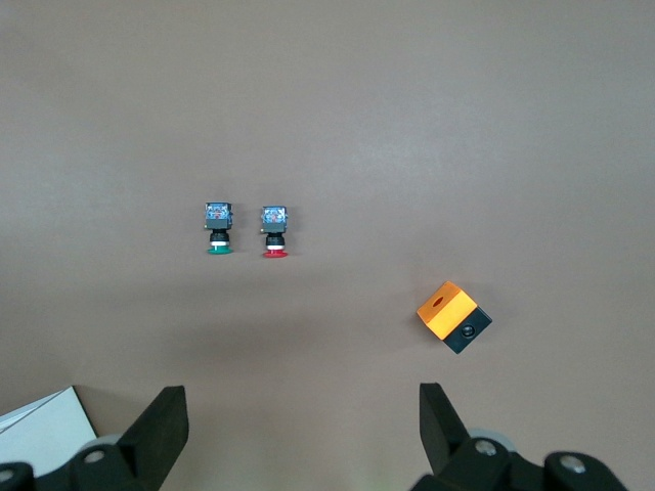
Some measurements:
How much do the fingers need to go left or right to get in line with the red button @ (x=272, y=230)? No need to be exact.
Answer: Estimate: 7 centimeters left.
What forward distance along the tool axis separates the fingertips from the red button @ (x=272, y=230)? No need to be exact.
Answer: It's 44 centimeters.
